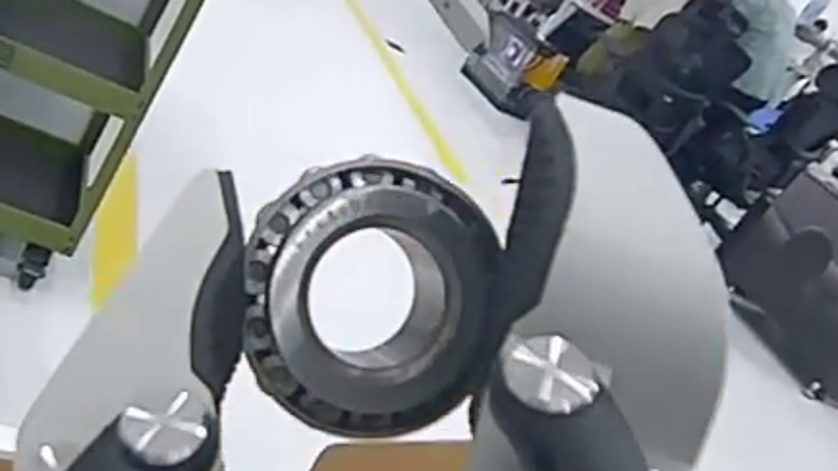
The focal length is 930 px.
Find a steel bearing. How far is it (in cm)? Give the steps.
Pixel: (396, 387)
Endpoints: (370, 436), (376, 161)
Size in the image = √((376 − 370)² + (436 − 161)²) = 275 px
Physical size ≈ 3.7 cm
Distance from the camera = focal length × physical size / size in the image = 930 × 3.7 / 275 = 12.5 cm
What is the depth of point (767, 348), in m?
3.42
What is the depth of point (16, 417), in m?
1.44
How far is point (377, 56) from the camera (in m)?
3.91
